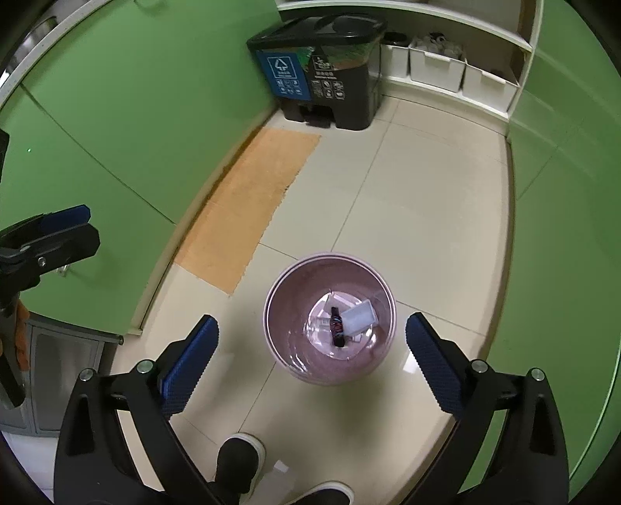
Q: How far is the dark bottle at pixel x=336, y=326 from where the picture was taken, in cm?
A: 49.4 cm
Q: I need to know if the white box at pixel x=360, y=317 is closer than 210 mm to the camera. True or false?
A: False
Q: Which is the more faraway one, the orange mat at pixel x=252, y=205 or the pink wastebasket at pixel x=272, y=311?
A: The orange mat
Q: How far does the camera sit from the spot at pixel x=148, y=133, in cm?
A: 45.3 cm
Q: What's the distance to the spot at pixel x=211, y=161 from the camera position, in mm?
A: 710 mm
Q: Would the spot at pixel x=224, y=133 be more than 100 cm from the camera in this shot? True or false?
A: False
